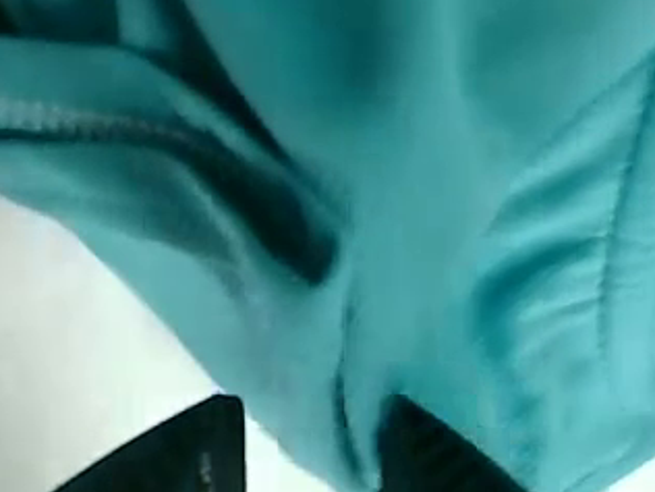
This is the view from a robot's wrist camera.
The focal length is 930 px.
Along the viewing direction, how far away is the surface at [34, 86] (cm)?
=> The camera is 13.4 cm from the surface at [34, 86].
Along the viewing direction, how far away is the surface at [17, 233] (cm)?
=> The camera is 16.5 cm from the surface at [17, 233].
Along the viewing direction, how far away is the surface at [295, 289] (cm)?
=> The camera is 13.6 cm from the surface at [295, 289].
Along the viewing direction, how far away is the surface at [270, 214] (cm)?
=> The camera is 13.7 cm from the surface at [270, 214].
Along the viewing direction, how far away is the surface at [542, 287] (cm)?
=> The camera is 14.6 cm from the surface at [542, 287].
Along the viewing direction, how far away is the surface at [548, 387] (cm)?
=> The camera is 15.6 cm from the surface at [548, 387].
